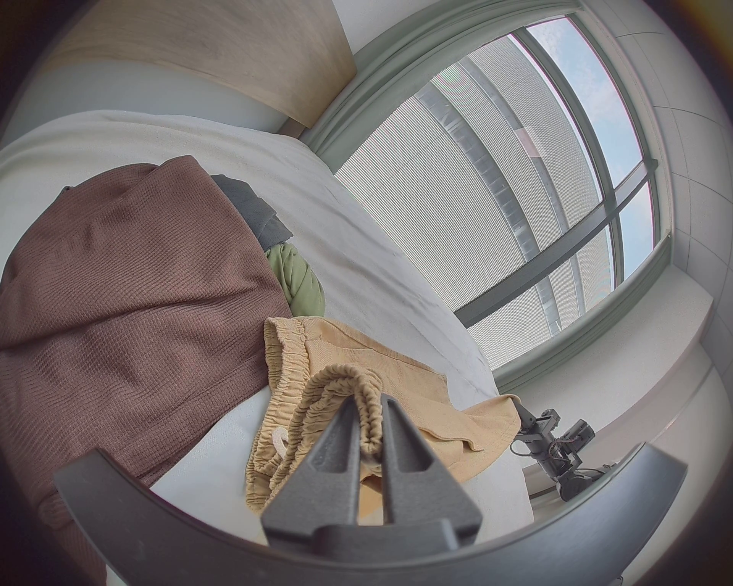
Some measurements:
**Question:** Looking at this photo, is pixel x=508, y=297 or pixel x=385, y=169 farther from where the picture was taken?
A. pixel x=385, y=169
B. pixel x=508, y=297
**Answer:** B. pixel x=508, y=297

**Question:** Of pixel x=516, y=195 and pixel x=514, y=341, is the latter farther from the camera?
A. No
B. Yes
**Answer:** B. Yes

**Question:** Checking: how far is pixel x=527, y=209 from my camera right now?
A. 0.66 meters
B. 1.60 meters
C. 0.43 meters
D. 1.03 meters
**Answer:** D. 1.03 meters

**Question:** Straight-line distance, pixel x=514, y=341 to pixel x=385, y=169?
A. 0.42 meters
B. 0.84 meters
C. 1.69 meters
**Answer:** C. 1.69 meters

**Question:** In this picture, how far from the camera is pixel x=502, y=271?
A. 2.73 meters
B. 5.80 meters
C. 12.30 meters
D. 1.29 meters
**Answer:** D. 1.29 meters

**Question:** Estimate how far pixel x=527, y=209 lies from pixel x=508, y=297 in the physical scene.
A. 0.37 meters
B. 0.22 meters
C. 0.13 meters
D. 0.63 meters
**Answer:** D. 0.63 meters

**Question:** What's the distance from my viewpoint to pixel x=519, y=297?
A. 2.12 meters
B. 1.25 meters
C. 3.57 meters
D. 0.74 meters
**Answer:** B. 1.25 meters

**Question:** What's the as-the-crow-flies distance from pixel x=502, y=271 to pixel x=516, y=195?
A. 1.65 meters
B. 0.55 meters
C. 0.79 meters
D. 1.15 meters
**Answer:** B. 0.55 meters

